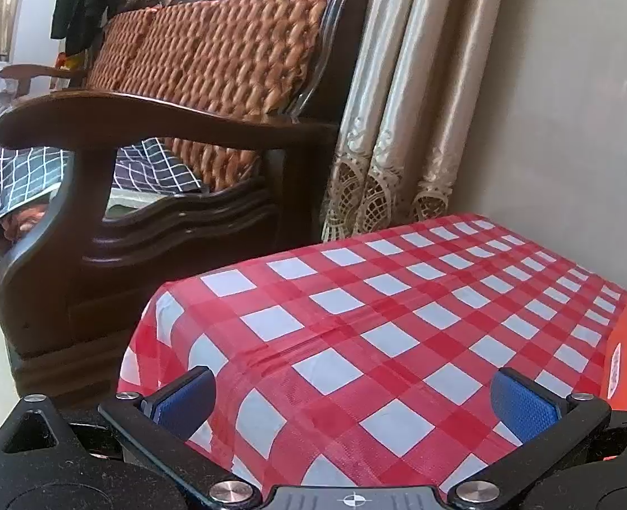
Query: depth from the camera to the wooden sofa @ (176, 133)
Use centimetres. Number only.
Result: 53.9
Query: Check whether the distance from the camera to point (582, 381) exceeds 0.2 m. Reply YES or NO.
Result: YES
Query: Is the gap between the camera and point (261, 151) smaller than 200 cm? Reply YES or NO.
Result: YES
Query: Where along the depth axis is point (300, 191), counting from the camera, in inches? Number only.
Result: 29.8
